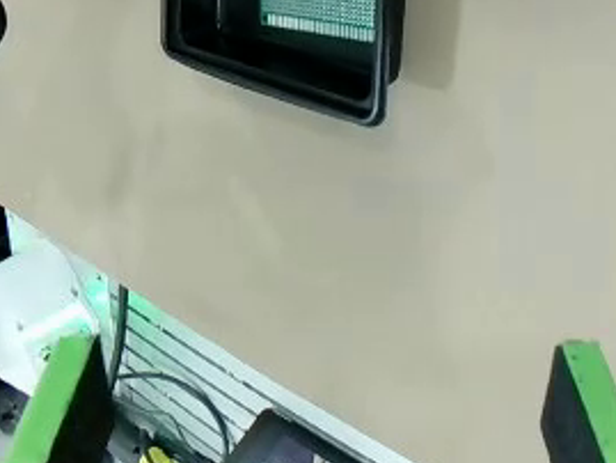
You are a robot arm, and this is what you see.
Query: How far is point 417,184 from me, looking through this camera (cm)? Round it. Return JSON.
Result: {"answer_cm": 36}
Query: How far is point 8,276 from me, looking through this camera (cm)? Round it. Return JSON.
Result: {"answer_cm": 91}
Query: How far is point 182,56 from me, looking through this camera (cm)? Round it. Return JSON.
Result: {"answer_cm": 39}
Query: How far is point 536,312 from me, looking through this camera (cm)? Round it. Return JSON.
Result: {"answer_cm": 34}
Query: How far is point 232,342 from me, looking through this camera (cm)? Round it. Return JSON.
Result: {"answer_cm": 51}
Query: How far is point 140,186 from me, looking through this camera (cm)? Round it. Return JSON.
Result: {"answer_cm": 52}
